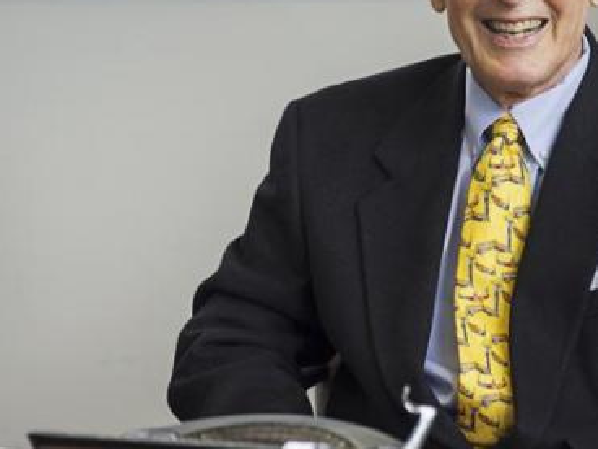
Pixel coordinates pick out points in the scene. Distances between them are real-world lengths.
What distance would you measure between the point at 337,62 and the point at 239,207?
0.32m

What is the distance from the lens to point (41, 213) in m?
3.72

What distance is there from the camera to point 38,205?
146 inches

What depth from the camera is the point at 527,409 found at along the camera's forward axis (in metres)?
2.22

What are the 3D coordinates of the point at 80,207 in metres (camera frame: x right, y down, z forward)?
(-0.39, -0.03, 3.70)

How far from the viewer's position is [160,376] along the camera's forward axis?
3.73m

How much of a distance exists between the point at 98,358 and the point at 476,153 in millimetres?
1529

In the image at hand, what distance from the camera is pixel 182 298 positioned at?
3.69 m

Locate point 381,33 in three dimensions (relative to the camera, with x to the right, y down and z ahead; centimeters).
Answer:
(14, -32, 349)

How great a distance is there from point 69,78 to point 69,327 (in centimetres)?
46

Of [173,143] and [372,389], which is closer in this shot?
[372,389]

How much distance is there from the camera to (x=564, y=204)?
2281 mm

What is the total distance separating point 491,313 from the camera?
229 centimetres

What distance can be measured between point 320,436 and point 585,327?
0.71 metres

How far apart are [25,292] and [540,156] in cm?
163

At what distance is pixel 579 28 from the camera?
7.73ft

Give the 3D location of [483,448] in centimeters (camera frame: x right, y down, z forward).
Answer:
(20, 25, 228)

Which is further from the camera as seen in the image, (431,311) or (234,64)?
(234,64)

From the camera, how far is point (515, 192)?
7.65 feet

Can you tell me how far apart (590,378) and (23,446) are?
180 centimetres

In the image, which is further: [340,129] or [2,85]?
[2,85]
